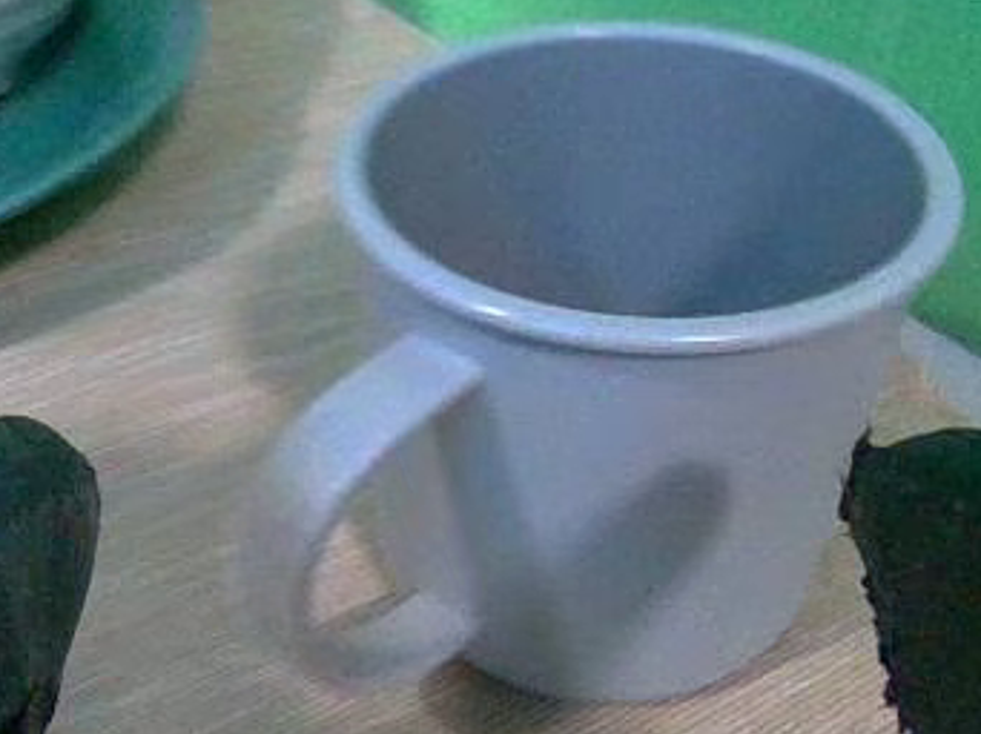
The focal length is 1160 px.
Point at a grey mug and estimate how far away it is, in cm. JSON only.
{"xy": [638, 345], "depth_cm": 12.5}
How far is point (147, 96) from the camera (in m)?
0.257
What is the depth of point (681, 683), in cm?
17.2
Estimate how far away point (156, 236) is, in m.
0.266
